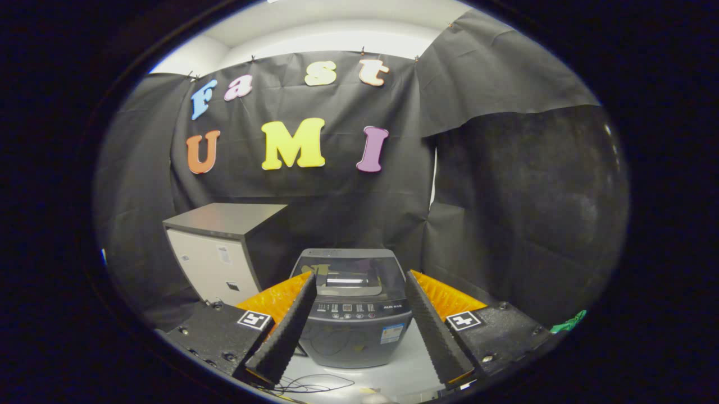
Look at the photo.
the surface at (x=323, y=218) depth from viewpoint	0.998 metres
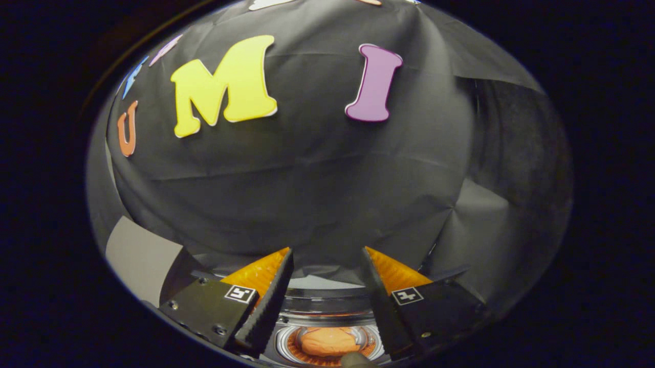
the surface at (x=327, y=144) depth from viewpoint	0.420 metres
